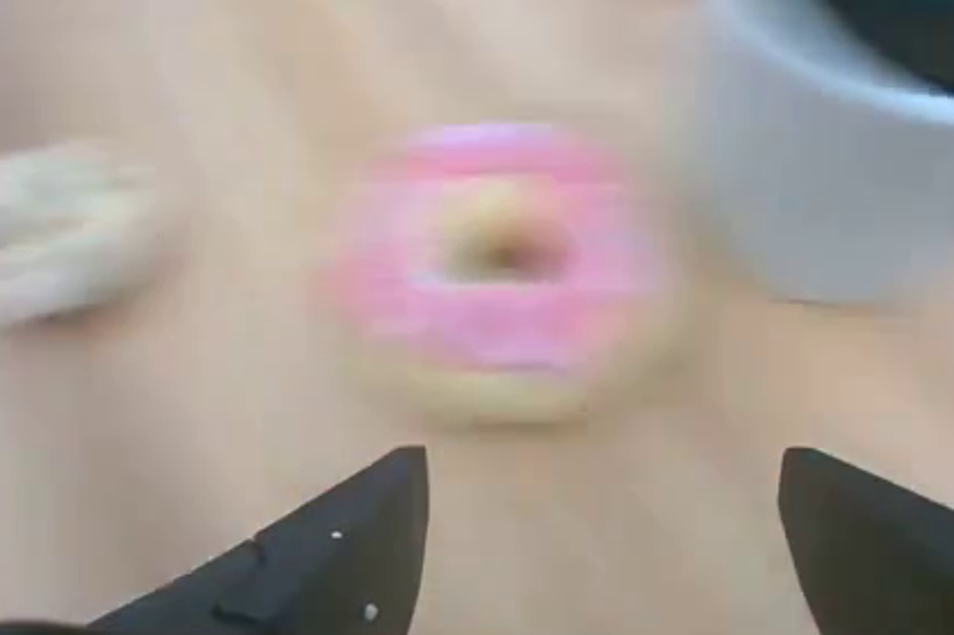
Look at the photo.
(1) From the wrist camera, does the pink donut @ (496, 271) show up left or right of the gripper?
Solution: left
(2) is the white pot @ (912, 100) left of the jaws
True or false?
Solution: false
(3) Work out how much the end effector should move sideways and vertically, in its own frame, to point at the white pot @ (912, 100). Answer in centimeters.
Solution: right 6.6, up 5.2
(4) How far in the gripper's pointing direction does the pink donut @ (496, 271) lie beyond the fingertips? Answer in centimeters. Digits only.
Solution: 8.1
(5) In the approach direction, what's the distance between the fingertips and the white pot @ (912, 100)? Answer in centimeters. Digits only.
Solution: 6.6
